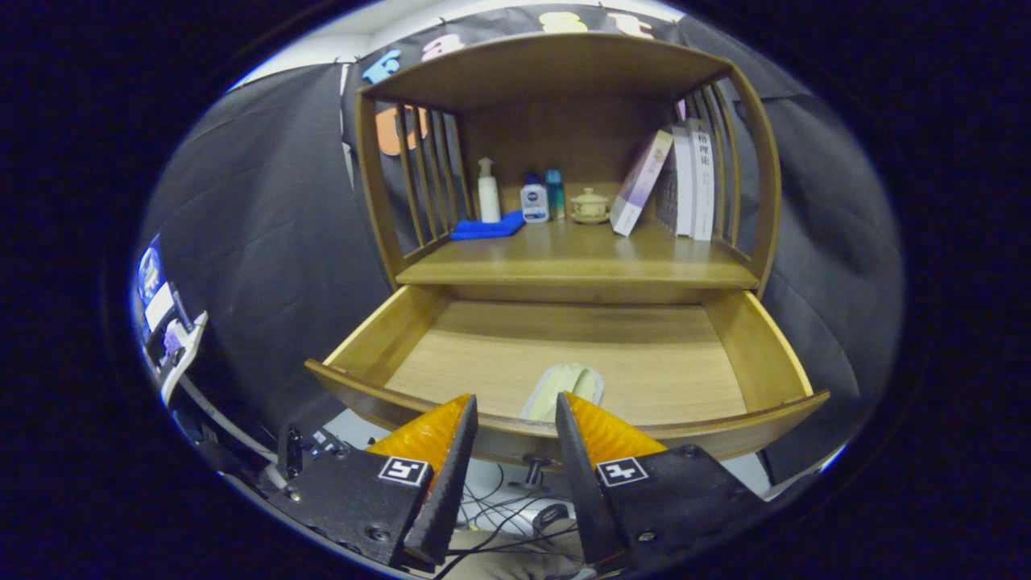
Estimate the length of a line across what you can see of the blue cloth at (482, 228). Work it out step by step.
Real size ≈ 15.8 cm
Opposite edges: (451, 234), (523, 221)
Apparent size = √((523 - 451)² + (234 - 221)²) = 73 px
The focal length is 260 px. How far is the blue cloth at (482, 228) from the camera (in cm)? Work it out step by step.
Depth = focal length · real size / apparent size = 260 · 15.8 / 73 = 56.3 cm
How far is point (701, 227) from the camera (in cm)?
37.1
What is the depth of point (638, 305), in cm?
42.2
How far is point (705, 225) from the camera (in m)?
0.365
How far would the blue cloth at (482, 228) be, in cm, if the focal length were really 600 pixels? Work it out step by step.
Depth = focal length · real size / apparent size = 600 · 15.8 / 73 = 129.9 cm
